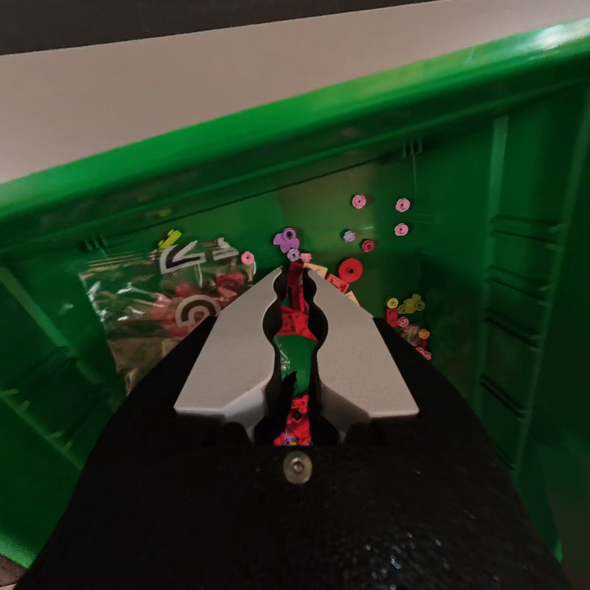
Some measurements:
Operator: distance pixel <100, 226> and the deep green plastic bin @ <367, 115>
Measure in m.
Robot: 0.086 m
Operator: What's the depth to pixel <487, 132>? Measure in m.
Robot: 0.096 m
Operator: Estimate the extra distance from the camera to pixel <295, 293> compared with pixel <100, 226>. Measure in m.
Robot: 0.079 m
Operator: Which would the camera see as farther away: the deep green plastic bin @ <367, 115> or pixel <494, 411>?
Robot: pixel <494, 411>
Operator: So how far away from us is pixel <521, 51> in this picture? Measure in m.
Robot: 0.042 m
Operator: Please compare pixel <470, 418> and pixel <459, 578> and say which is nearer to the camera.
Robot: pixel <459, 578>
